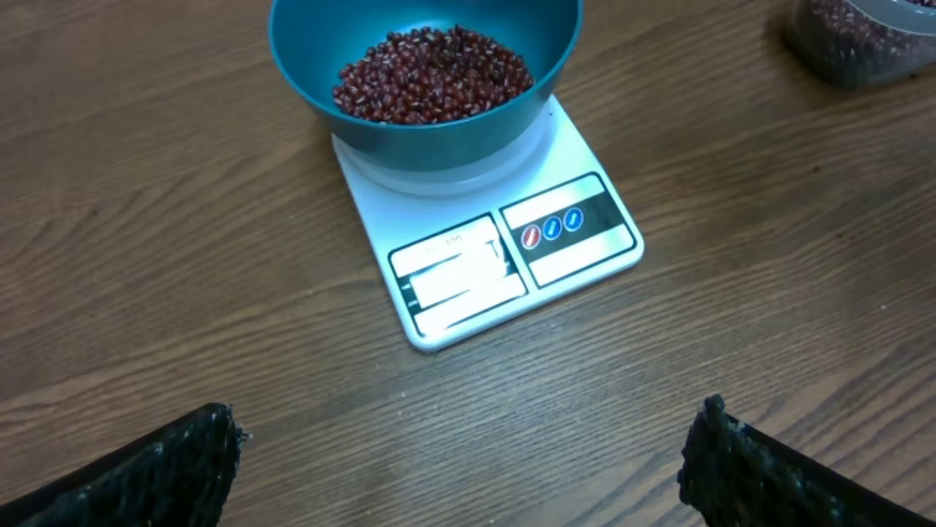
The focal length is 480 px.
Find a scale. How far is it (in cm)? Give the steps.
Position in the image: (499, 233)
Edge pixels: (373, 249), (594, 156)
Apparent size = sqrt((594 - 373)^2 + (249 - 156)^2) = 240 px
True size ≈ 15.1 cm
Distance from the camera = focal length * true size / apparent size = 480 * 15.1 / 240 = 30.2 cm
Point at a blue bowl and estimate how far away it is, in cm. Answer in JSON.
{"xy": [323, 31], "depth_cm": 28.9}
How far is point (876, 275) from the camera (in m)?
0.29
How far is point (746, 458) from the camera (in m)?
0.08
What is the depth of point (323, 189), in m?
0.33
